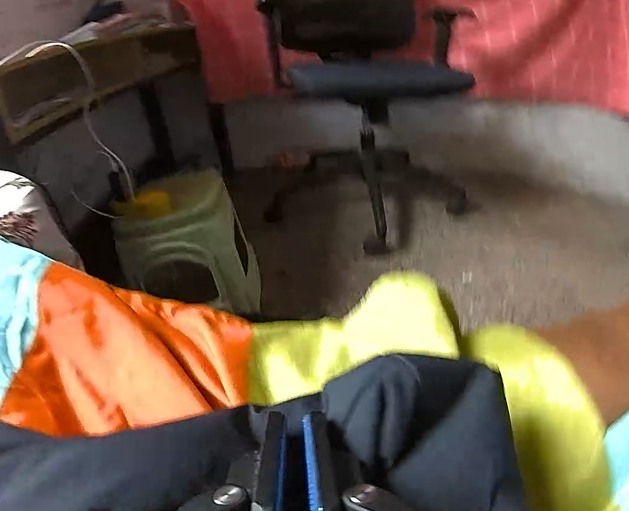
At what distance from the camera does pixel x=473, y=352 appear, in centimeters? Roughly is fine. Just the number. 20
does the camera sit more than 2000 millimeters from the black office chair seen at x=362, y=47 Nope.
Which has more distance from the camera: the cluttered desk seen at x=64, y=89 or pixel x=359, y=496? cluttered desk seen at x=64, y=89
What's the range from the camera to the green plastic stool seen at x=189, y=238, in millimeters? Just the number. 674
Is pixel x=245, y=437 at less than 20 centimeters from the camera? Yep.
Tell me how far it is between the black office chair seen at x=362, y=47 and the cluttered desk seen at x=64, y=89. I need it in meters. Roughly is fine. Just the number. 0.92
